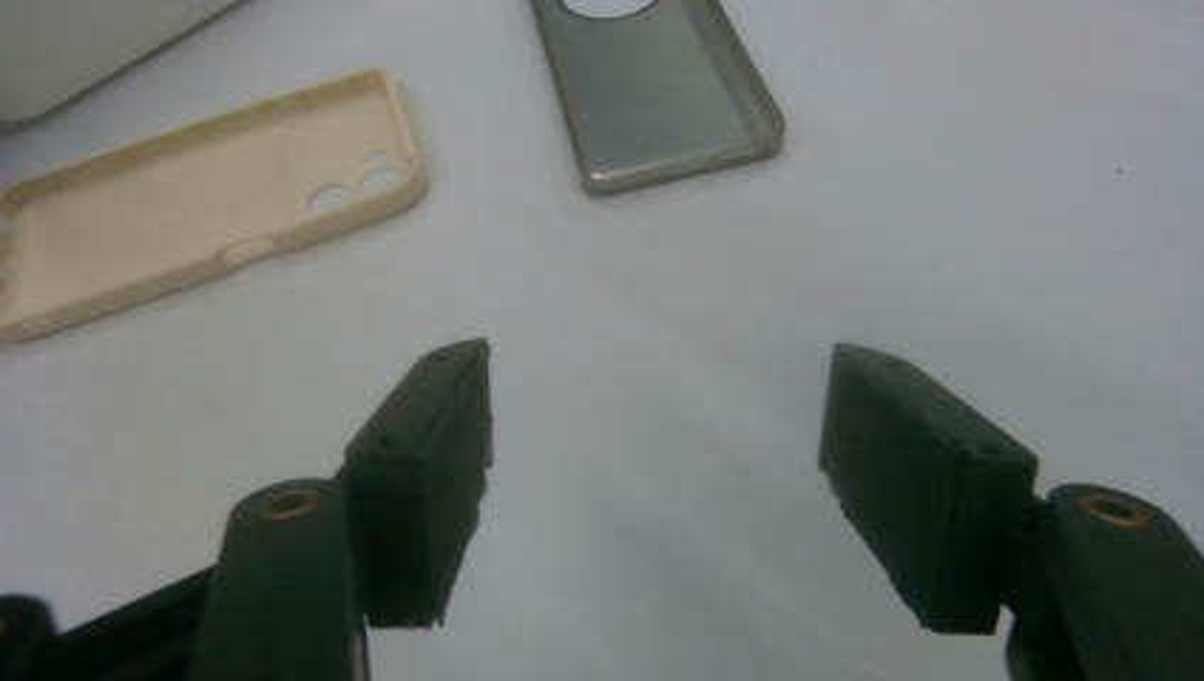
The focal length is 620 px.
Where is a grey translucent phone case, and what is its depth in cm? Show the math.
Location: (665, 103)
Opposite edges: (560, 100), (748, 57)
Size in the image = sqrt((748 - 560)^2 + (100 - 57)^2) = 193 px
Actual size: about 8.0 cm
Distance = focal length * actual size / size in the image = 620 * 8.0 / 193 = 25.7 cm
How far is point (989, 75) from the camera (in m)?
0.238
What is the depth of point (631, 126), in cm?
24.0
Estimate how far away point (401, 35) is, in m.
0.289
